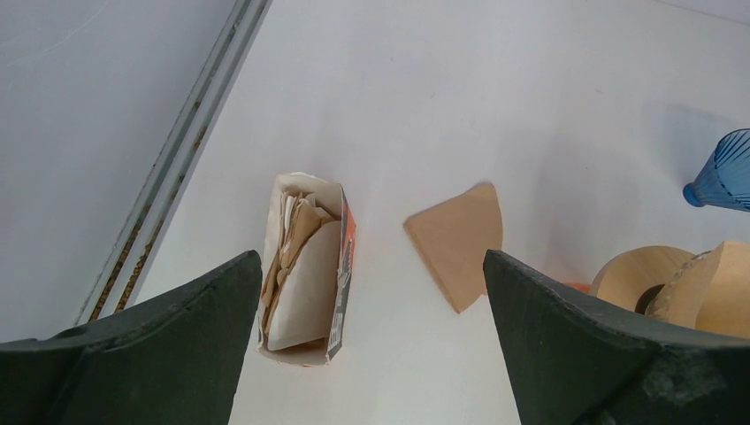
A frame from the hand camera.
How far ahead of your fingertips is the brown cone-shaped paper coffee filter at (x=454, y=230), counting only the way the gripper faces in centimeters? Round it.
About 18 cm, forward only.
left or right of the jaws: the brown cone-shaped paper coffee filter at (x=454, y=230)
Right!
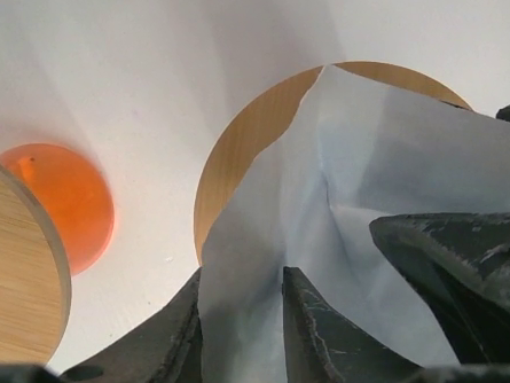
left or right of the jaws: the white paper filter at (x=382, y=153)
Right!
